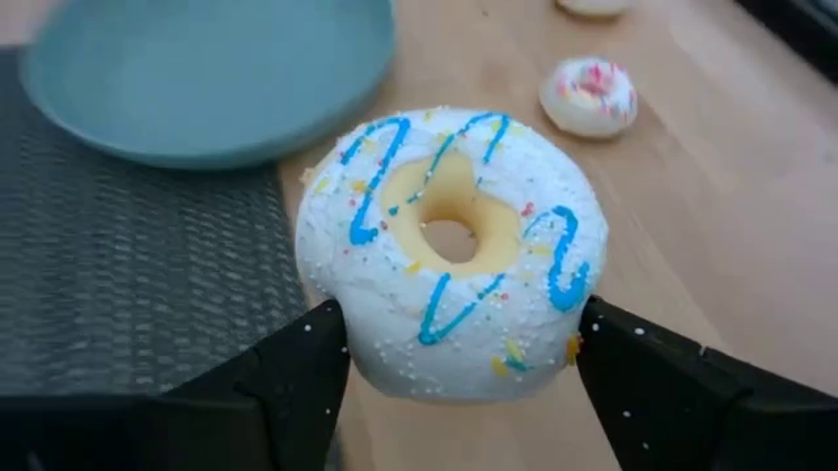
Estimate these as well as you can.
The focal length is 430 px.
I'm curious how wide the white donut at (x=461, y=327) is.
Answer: It's about 6.9 cm across.
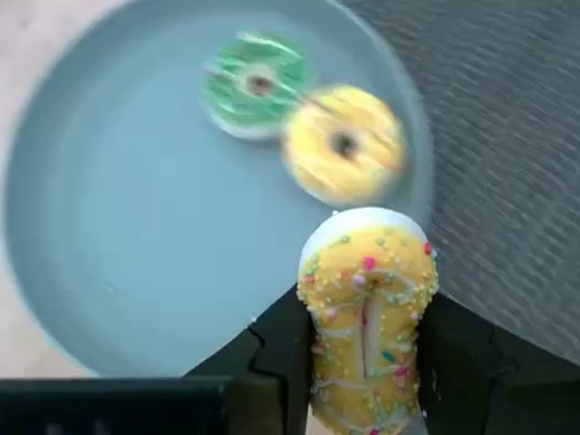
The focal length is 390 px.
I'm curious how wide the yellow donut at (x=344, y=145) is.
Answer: It's about 5.5 cm across.
